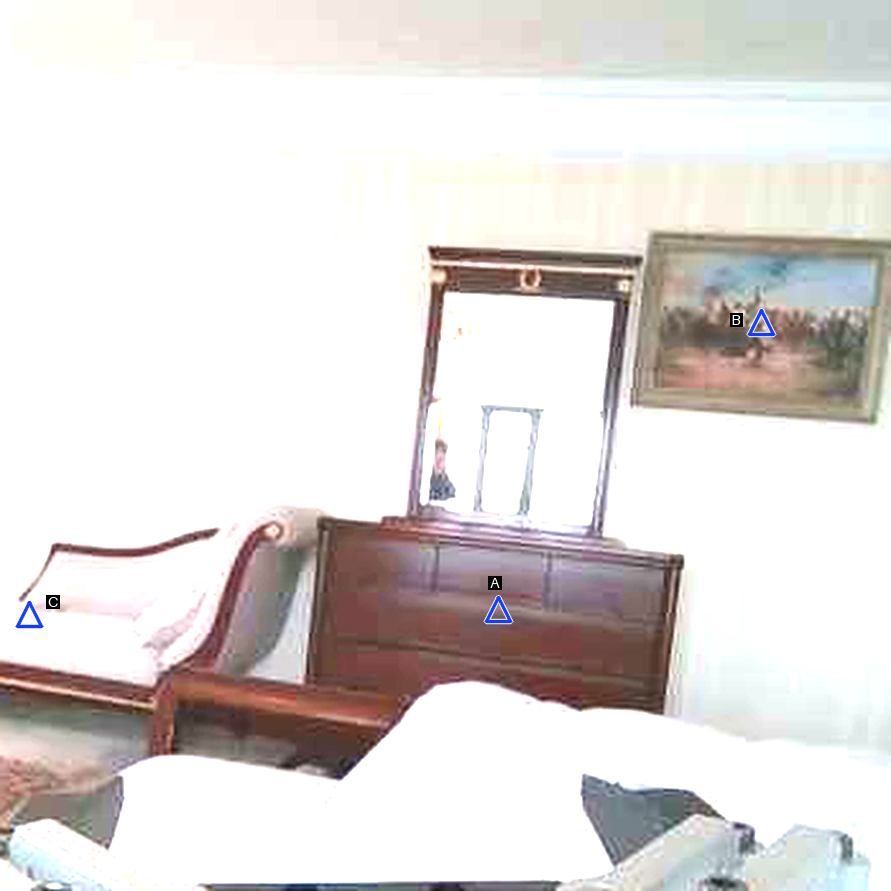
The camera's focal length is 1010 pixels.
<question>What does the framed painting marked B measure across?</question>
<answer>0.79 m.</answer>
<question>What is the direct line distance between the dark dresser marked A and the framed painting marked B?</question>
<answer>1.35 m.</answer>
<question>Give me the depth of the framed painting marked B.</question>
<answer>3.37 m.</answer>
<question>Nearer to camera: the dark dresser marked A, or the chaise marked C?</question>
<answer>The dark dresser.</answer>
